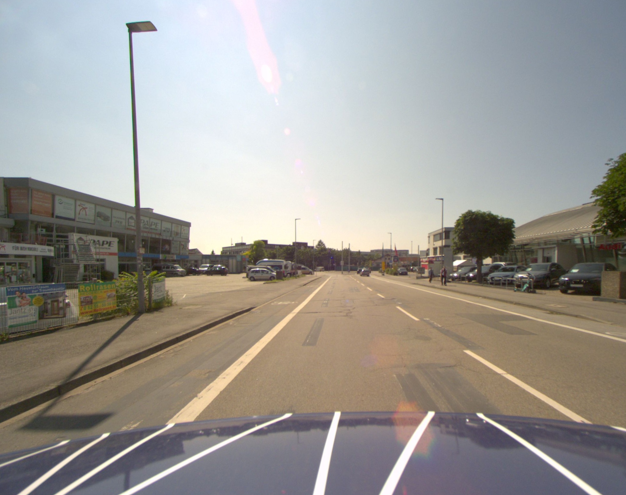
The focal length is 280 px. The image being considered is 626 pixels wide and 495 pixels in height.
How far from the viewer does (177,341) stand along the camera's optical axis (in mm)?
6611

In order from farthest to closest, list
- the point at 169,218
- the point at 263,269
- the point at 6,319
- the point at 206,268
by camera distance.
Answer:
the point at 206,268 > the point at 169,218 > the point at 263,269 > the point at 6,319

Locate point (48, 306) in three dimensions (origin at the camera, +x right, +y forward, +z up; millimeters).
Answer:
(-6079, 6943, -1423)

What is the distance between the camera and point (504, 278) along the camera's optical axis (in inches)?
785

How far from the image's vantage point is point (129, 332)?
7352 millimetres

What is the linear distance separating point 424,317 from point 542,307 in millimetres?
6247

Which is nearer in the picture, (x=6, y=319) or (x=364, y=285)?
(x=6, y=319)

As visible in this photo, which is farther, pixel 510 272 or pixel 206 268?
pixel 206 268

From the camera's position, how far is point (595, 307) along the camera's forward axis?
9.81 metres

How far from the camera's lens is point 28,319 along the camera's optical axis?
653cm

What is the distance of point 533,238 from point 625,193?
19.8m

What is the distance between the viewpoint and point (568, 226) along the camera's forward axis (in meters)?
22.7

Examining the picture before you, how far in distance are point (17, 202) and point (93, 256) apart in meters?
9.28

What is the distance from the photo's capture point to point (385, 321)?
8.43 metres

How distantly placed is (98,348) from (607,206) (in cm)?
1685

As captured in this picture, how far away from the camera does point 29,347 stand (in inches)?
238

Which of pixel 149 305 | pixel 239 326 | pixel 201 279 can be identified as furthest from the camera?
pixel 201 279

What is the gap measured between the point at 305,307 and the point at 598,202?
12862mm

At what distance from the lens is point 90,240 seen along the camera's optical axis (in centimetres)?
3192

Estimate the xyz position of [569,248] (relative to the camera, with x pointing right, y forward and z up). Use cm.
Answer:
(2171, 2150, -11)

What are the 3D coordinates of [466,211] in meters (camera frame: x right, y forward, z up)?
(12.78, 22.20, 2.92)

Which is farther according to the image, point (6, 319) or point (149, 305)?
point (149, 305)

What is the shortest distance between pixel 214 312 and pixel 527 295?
53.8 feet
